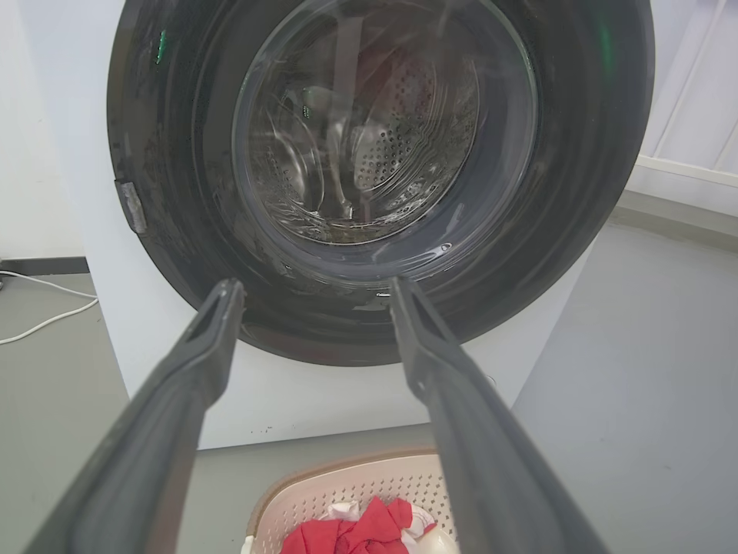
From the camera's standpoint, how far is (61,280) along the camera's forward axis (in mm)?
942

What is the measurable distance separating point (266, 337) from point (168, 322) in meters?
0.120

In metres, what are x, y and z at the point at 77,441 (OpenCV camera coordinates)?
(-0.496, 0.283, 0.584)

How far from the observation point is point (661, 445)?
0.728m

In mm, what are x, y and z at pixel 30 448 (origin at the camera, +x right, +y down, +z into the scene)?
(-566, 292, 560)

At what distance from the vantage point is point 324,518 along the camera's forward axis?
496 mm

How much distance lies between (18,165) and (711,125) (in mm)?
2255

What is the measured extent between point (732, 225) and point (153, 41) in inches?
79.55

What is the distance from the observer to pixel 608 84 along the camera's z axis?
36.1cm

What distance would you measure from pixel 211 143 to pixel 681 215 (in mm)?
1880

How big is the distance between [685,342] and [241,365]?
3.509 feet

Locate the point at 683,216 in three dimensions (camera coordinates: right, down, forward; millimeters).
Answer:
(1245, -241, 1584)

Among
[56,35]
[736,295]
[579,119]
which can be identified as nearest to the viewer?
[56,35]

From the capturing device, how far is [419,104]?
42.1cm

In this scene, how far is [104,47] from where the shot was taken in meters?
0.265

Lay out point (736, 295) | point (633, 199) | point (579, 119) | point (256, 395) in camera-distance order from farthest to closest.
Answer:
point (633, 199) > point (736, 295) > point (256, 395) > point (579, 119)

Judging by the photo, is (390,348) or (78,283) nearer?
(390,348)

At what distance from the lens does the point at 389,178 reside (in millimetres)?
470

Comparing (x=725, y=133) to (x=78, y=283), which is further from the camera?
(x=725, y=133)

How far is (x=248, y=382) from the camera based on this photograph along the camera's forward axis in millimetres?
513

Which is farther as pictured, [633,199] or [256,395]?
[633,199]

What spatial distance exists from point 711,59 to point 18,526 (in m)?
2.231

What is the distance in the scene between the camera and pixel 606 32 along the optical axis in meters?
0.333
